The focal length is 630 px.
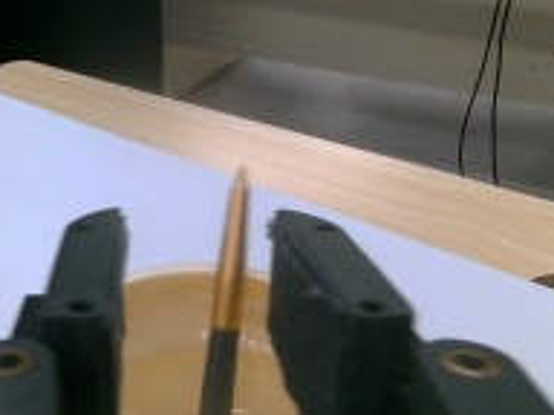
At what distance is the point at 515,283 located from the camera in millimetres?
312

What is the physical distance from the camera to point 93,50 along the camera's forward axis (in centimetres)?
130.1

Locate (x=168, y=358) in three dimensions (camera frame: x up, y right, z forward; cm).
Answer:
(-4.4, -3.1, 17.7)

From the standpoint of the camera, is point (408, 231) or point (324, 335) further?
point (408, 231)

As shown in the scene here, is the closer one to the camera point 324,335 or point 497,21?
point 324,335

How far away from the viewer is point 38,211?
1.172 feet

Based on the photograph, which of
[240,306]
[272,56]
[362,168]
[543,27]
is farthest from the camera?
[272,56]

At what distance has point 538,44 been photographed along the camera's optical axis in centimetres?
136.9

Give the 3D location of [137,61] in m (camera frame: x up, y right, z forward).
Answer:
(0.327, -0.314, 1.379)

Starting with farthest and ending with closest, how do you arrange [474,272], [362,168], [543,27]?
1. [543,27]
2. [362,168]
3. [474,272]

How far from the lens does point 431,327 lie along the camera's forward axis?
288 mm

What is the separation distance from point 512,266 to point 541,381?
97 mm

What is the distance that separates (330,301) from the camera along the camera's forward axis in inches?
3.19

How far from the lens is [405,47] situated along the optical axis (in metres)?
1.485

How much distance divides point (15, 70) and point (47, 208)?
304 millimetres

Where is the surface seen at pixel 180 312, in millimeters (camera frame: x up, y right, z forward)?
(-29, -27, 169)

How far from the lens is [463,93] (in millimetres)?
1554

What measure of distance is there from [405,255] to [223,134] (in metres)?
0.196

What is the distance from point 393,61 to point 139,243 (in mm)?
1280

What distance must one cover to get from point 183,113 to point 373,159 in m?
0.158

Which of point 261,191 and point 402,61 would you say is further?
point 402,61

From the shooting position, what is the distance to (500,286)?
1.018 ft

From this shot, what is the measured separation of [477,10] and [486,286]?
1186mm
